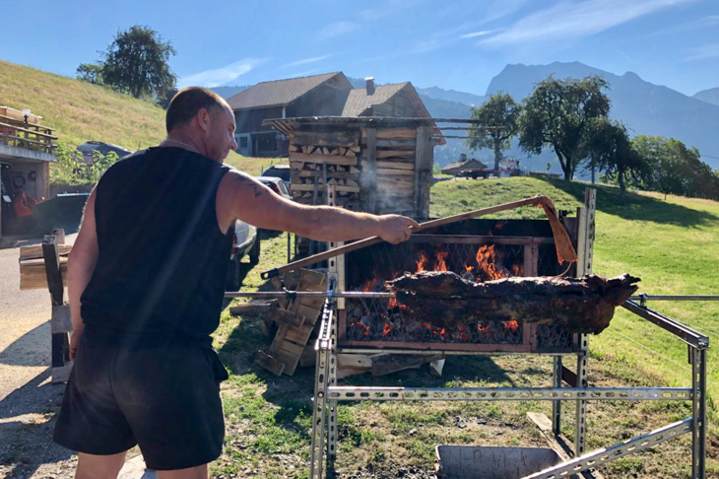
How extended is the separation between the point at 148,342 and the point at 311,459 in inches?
53.3

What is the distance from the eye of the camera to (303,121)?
10.9m

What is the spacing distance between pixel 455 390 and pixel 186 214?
2023 mm

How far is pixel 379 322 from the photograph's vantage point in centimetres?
477

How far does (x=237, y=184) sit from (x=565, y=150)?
4090 cm

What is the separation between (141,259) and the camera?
7.11 feet

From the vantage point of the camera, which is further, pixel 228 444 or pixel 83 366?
pixel 228 444

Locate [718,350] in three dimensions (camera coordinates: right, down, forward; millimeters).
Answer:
(6606, 2039, 8758)

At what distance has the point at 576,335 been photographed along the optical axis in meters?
4.25

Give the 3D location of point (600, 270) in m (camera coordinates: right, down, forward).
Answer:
(7.31, 0.94, 14.45)

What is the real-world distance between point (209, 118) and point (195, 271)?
32.9 inches

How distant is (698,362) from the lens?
123 inches

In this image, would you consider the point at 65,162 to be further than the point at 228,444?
Yes

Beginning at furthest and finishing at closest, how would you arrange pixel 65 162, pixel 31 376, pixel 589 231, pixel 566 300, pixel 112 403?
pixel 65 162, pixel 31 376, pixel 589 231, pixel 566 300, pixel 112 403

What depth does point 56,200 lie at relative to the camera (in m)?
17.6

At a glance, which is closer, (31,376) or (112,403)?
(112,403)

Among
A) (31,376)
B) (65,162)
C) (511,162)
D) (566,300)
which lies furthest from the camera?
(511,162)

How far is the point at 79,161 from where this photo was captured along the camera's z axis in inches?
1008

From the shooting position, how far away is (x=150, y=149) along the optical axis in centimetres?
221

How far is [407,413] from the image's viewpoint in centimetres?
530

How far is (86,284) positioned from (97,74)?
3636 inches

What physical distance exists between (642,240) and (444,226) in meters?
18.6

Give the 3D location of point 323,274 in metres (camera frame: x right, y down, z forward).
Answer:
(-0.53, 0.51, 6.96)
